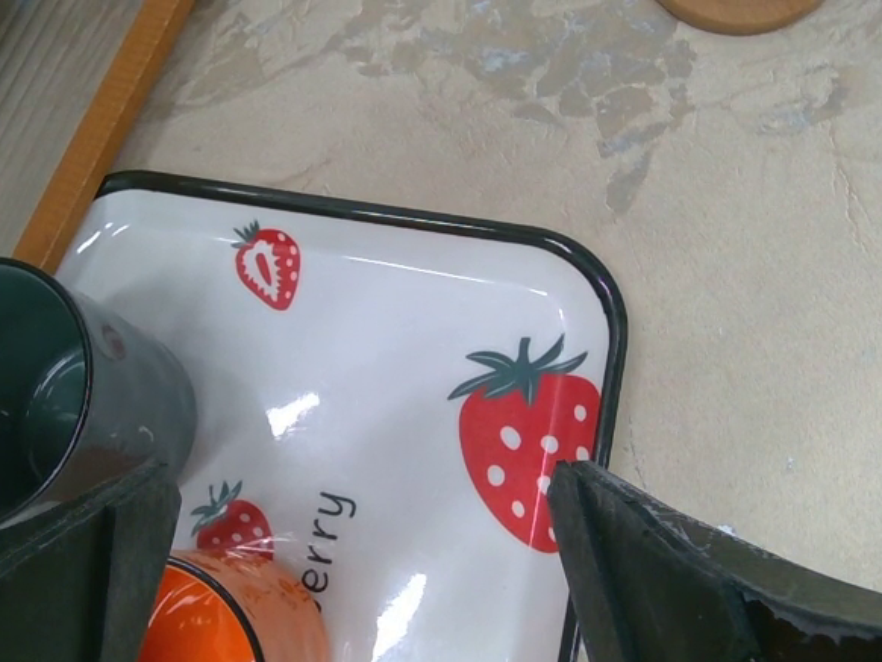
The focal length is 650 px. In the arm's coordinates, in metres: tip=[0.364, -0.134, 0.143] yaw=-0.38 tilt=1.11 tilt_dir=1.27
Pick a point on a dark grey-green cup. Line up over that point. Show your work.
Dark grey-green cup: at (12, 396)
Spot straight below the gripper: (423, 510)
Gap right in the picture ≈ -0.173 m
Gap up in the picture ≈ 0.047 m
Picture right, in the arm's axes = (cos(yaw), sin(yaw)) = (cos(-0.38), sin(-0.38)) = (0.929, -0.371)
Picture up, in the arm's axes = (-sin(yaw), cos(yaw)) = (0.371, 0.929)
Move = gap right × picture right + gap up × picture up = -0.173 × (0.929, -0.371) + 0.047 × (0.371, 0.929) = (-0.143, 0.108) m
New position = tip + move = (0.364, -0.134) + (-0.143, 0.108) = (0.221, -0.026) m
Distance to move = √((-0.143)² + 0.108²) = 0.179 m
Lined up already (within 0.02 m)? 0.179 ≥ 0.02, so no
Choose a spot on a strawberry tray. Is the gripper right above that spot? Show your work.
Strawberry tray: at (396, 340)
Spot straight below the gripper: (423, 510)
Gap right in the picture ≈ -0.011 m
Gap up in the picture ≈ 0.072 m
Picture right, in the arm's axes = (cos(yaw), sin(yaw)) = (cos(-0.38), sin(-0.38)) = (0.929, -0.371)
Picture up, in the arm's axes = (-sin(yaw), cos(yaw)) = (0.371, 0.929)
Move = gap right × picture right + gap up × picture up = -0.011 × (0.929, -0.371) + 0.072 × (0.371, 0.929) = (0.016, 0.071) m
New position = tip + move = (0.364, -0.134) + (0.016, 0.071) = (0.380, -0.063) m
Distance to move = √(0.016² + 0.071²) = 0.073 m
Lined up (within 0.02 m)? 0.073 ≥ 0.02, so no
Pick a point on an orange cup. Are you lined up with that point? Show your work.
Orange cup: at (203, 656)
Spot straight below the gripper: (423, 510)
Gap right in the picture ≈ -0.087 m
Gap up in the picture ≈ -0.056 m
Picture right, in the arm's axes = (cos(yaw), sin(yaw)) = (cos(-0.38), sin(-0.38)) = (0.929, -0.371)
Picture up, in the arm's axes = (-sin(yaw), cos(yaw)) = (0.371, 0.929)
Move = gap right × picture right + gap up × picture up = -0.087 × (0.929, -0.371) + (-0.056) × (0.371, 0.929) = (-0.102, -0.020) m
New position = tip + move = (0.364, -0.134) + (-0.102, -0.020) = (0.262, -0.154) m
Distance to move = √((-0.102)² + (-0.020)²) = 0.104 m
Lined up (within 0.02 m)? 0.104 ≥ 0.02, so no
